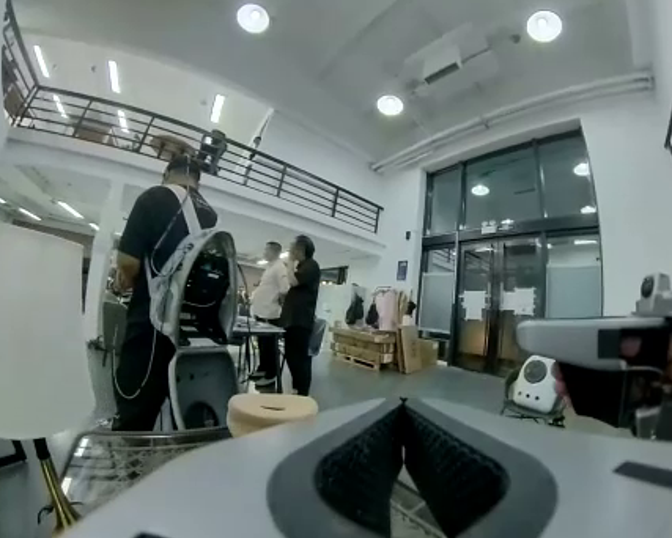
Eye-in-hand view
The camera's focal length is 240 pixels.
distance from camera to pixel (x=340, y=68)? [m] ~4.316 m
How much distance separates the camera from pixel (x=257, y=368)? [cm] ~276.6 cm
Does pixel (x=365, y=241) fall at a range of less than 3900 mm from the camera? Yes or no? No
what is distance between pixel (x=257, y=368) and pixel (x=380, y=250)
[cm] ~391.8 cm
